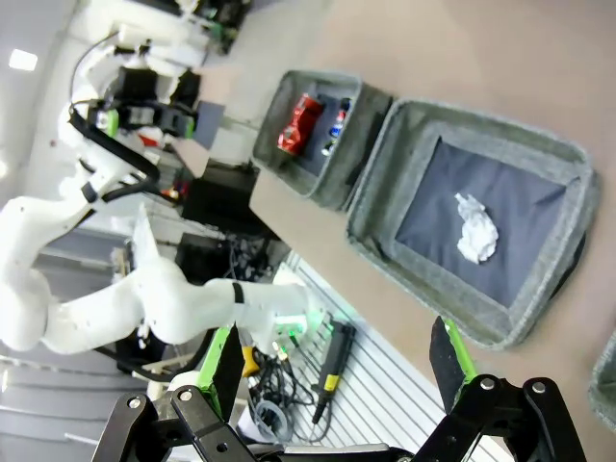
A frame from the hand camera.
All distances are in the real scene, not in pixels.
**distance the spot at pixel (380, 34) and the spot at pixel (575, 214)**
0.54 m

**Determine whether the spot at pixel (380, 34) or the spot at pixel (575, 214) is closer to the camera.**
The spot at pixel (575, 214)

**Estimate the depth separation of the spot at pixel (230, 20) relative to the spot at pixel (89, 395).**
1.57 m

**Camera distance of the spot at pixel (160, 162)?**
1.98 m

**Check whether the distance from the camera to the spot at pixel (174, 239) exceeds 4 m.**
No

